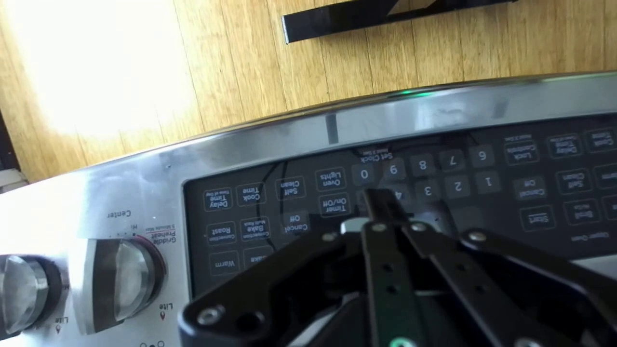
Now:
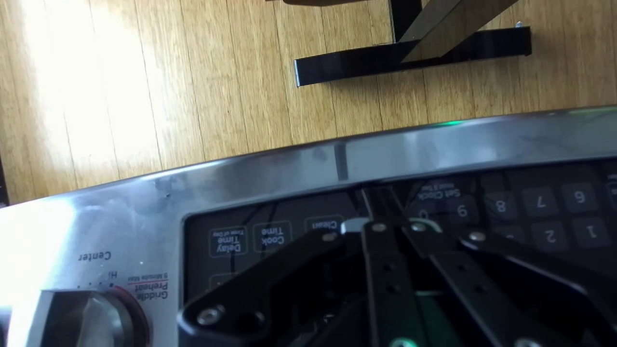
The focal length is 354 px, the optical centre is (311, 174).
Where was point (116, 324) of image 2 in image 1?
[142, 262]
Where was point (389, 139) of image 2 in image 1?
[338, 115]
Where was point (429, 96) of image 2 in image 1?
[417, 47]
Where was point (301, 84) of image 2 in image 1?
[290, 41]
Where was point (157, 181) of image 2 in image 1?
[160, 155]
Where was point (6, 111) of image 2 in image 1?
[3, 78]
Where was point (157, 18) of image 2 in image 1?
out of view
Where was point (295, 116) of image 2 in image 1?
[286, 73]
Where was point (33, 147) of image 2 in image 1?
[35, 113]
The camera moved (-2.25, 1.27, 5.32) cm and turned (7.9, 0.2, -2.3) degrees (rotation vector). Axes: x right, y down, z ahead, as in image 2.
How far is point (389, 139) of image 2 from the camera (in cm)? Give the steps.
In image 1: (338, 115)
Lens distortion: small
Without the rotation = (338, 115) rotated by (-7.9, -0.2, 2.3) degrees = (338, 165)
Shift in x = 338 - 389 = -51 px
Pixels from centre = 338 - 311 = 27 px
Depth = (focal length × move right - pixels from centre × move ahead) / shift = (354 × (-2.25) - 27 × 5.32) / (-51) = (-796.5 - 143.64) / (-51) = -940.14 / (-51) = 18.4 cm
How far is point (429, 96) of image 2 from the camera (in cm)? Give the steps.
In image 1: (417, 47)
Lens distortion: small
Without the rotation = (417, 47) rotated by (-7.9, -0.2, 2.3) degrees = (416, 104)
Shift in x = 416 - 429 = -13 px
Pixels from centre = 416 - 311 = 105 px
Depth = (focal length × move right - pixels from centre × move ahead) / shift = (354 × (-2.25) - 105 × 5.32) / (-13) = (-796.5 - 558.6) / (-13) = -1355.1 / (-13) = 104.2 cm
